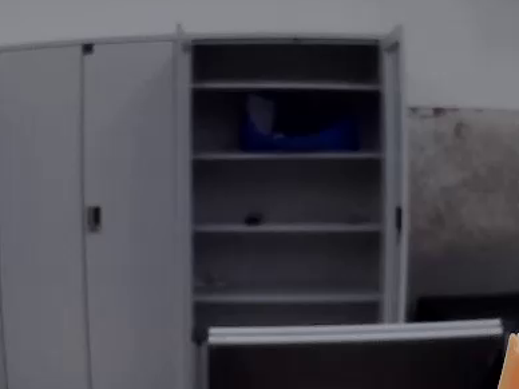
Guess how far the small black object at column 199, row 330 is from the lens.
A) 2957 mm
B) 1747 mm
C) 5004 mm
B) 1747 mm
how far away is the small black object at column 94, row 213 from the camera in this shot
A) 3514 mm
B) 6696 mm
A) 3514 mm
